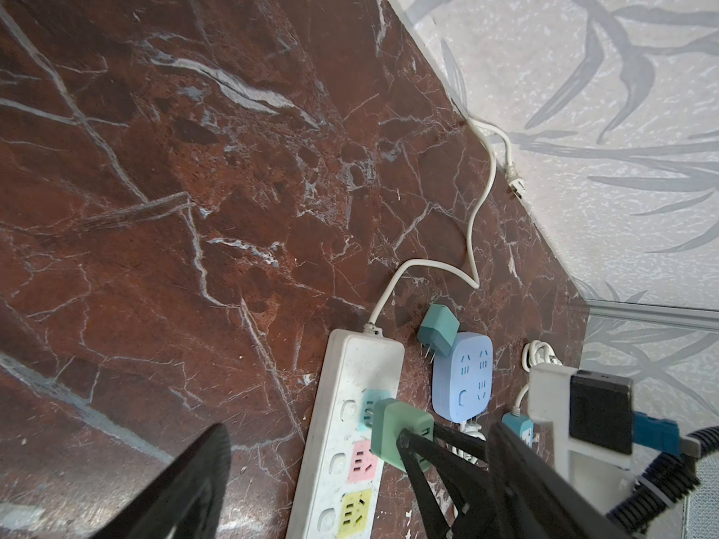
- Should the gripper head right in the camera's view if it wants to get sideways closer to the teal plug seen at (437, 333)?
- Yes
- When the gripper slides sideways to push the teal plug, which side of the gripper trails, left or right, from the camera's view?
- Left
